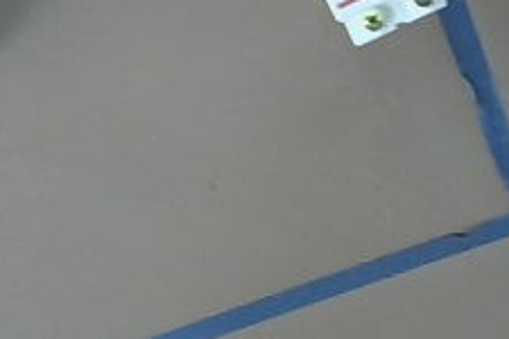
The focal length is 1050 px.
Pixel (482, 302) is 0.0 centimetres above the table.
